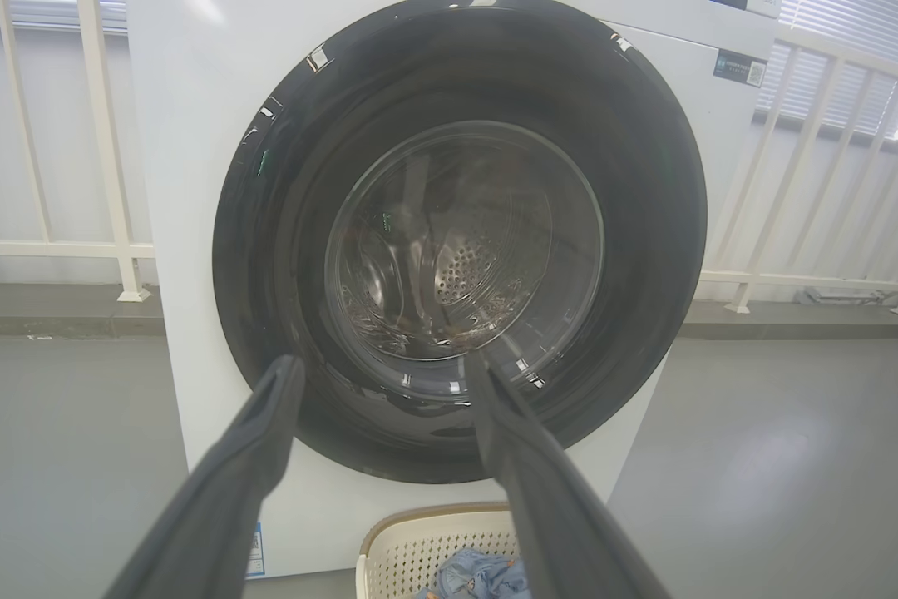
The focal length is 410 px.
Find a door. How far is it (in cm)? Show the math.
Location: (263, 249)
Edge pixels: (214, 242), (701, 242)
Apparent size = 701 - 214 = 487 px
Physical size ≈ 46.1 cm
Distance = focal length × physical size / apparent size = 410 × 46.1 / 487 = 38.8 cm
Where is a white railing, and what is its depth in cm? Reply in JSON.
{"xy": [13, 247], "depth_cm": 112.3}
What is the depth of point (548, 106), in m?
0.350
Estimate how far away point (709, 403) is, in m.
1.118
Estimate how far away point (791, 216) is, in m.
1.520
